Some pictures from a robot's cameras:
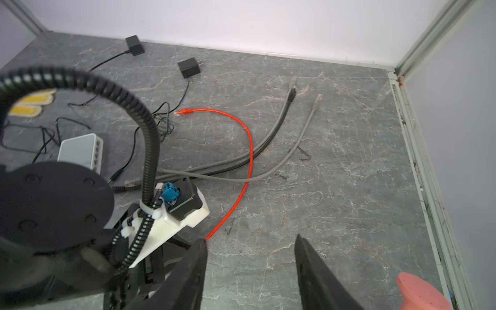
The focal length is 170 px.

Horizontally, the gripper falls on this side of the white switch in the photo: right
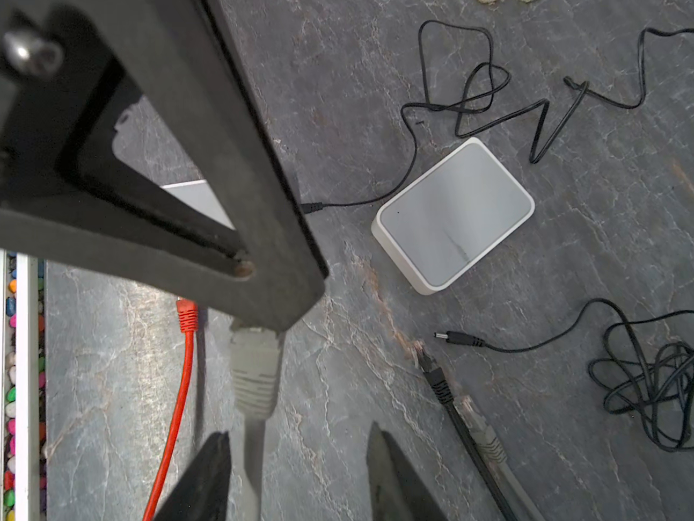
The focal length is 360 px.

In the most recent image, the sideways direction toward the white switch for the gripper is right.
